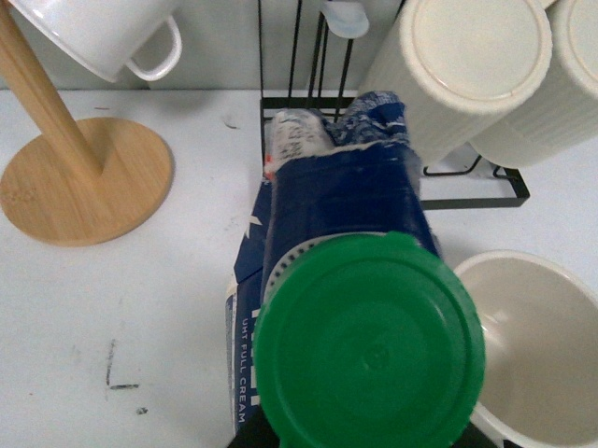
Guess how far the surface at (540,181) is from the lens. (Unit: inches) About 14 inches from the camera.
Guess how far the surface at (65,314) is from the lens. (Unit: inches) About 10 inches from the camera.
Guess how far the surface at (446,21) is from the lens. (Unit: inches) About 7 inches from the camera.
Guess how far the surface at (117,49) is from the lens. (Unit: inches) About 8 inches from the camera.
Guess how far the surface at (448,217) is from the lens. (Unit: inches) About 13 inches from the camera.
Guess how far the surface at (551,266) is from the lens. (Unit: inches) About 8 inches from the camera.
